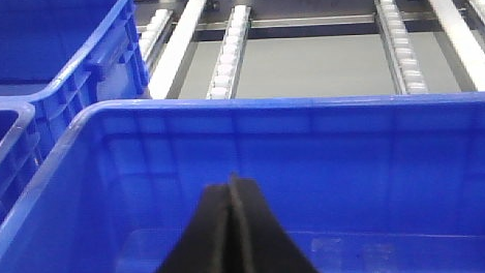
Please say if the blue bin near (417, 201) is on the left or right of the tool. right
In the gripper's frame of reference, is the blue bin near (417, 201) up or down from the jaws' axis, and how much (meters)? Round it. down: 0.20 m
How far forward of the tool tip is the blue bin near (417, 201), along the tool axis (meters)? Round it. around 0.31 m
